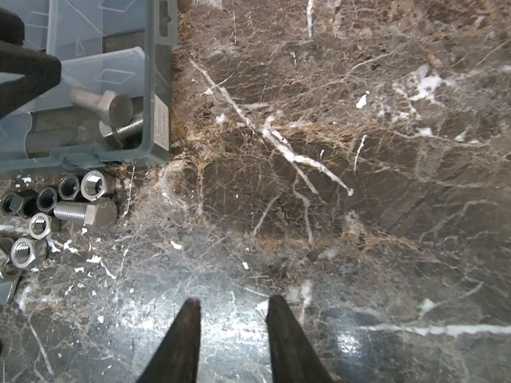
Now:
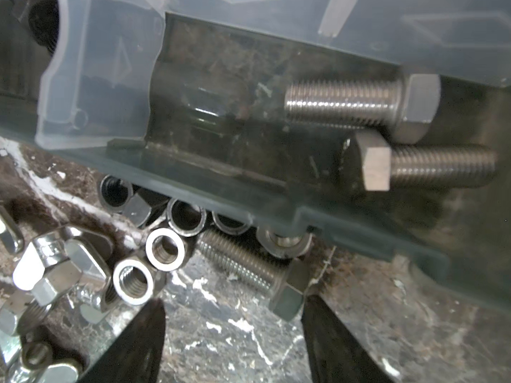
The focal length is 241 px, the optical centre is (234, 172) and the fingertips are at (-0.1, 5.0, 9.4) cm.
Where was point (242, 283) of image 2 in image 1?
[89, 232]
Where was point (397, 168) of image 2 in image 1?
[119, 131]
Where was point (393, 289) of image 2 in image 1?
[163, 198]
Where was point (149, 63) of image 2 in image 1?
[24, 135]
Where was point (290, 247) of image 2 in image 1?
[98, 192]
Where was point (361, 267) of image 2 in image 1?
[145, 194]
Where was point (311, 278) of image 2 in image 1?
[123, 211]
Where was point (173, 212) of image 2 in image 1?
[40, 200]
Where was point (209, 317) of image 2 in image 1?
[76, 264]
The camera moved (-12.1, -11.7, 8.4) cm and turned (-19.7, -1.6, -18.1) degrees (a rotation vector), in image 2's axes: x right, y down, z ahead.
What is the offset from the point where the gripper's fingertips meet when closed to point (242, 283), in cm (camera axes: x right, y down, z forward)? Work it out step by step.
In image 1: (89, 232)
Lens distortion: small
With the camera's turn undone = (89, 232) rotated by (19.7, 1.6, 18.1) degrees = (99, 103)
Shift in y = 103 - 283 = -180 px
Pixels from centre = 103 - 172 = -69 px
Depth = (focal length × move down - pixels from centre × move ahead) / shift = (241 × (-11.7) - (-69) × 8.4) / (-180) = (-2819.7 - (-579.6)) / (-180) = -2240.1 / (-180) = 12.4 cm
Right of the camera ≈ 0.4 cm
Down from the camera ≈ 5.4 cm
From the fingertips = (right, down, depth) - fingertips = (0.4, 5.4, 12.4) - (-0.1, 5.0, 9.4) = (0.5, 0.4, 3.0) cm
Between the fingers? no
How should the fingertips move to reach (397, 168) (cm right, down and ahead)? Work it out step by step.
In image 1: (119, 131)
Lens distortion: small
With the camera's turn undone = (119, 131) rotated by (19.7, 1.6, 18.1) degrees = (145, -1)
Shift in x = 145 - 397 = -252 px
Pixels from centre = 145 - 234 = -89 px
Depth = (focal length × move right - pixels from centre × move ahead) / shift = (241 × (-12.1) - (-89) × 8.4) / (-252) = (-2916.1 - (-747.6)) / (-252) = -2168.5 / (-252) = 8.6 cm
Right of the camera = (x - centre x) × depth / focal length = (397 - 234) × 8.6 / 241 = 5.8 cm
Down from the camera = (y - centre y) × depth / focal length = (168 - 172) × 8.6 / 241 = -0.1 cm
From the fingertips = (right, down, depth) - fingertips = (5.8, -0.1, 8.6) - (-0.1, 5.0, 9.4) = (5.9, -5.1, -0.8) cm
Between the fingers? no
